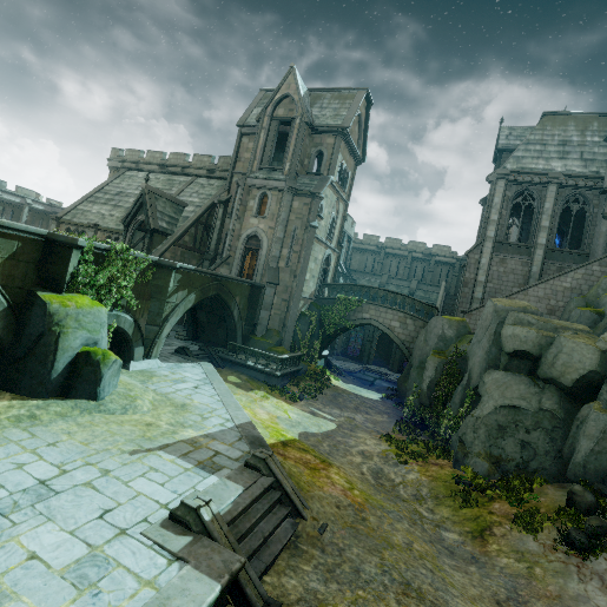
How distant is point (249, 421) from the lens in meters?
13.6

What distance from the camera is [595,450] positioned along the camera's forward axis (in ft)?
44.3

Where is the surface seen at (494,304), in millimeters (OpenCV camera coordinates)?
(10201, -14, 20736)

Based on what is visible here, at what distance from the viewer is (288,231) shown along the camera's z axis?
2799cm

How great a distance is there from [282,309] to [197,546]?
21.2m

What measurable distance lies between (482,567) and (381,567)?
4075mm

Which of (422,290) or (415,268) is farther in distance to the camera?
(415,268)

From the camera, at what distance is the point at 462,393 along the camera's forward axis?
20949 mm

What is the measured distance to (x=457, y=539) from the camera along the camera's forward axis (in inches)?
495

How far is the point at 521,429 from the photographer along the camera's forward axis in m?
16.3

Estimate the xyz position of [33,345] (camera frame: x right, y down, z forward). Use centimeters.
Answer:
(-832, 128, 1138)

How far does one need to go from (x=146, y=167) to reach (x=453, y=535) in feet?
127

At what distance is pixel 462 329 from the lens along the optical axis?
24234 mm

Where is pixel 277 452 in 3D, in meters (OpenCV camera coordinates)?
(-0.96, 5.25, 13.83)

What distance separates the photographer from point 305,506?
1013cm

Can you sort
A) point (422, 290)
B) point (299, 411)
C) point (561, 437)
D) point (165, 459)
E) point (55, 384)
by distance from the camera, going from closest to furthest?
1. point (165, 459)
2. point (55, 384)
3. point (561, 437)
4. point (299, 411)
5. point (422, 290)

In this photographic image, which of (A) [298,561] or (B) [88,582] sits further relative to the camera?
(A) [298,561]

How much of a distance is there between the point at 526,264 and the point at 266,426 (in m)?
22.9

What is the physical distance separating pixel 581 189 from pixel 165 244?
30.6 metres

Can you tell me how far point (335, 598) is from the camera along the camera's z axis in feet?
25.9

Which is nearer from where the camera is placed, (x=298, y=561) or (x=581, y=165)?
(x=298, y=561)

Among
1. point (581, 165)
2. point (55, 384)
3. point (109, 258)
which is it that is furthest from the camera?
point (581, 165)

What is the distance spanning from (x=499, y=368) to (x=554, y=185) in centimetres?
1647
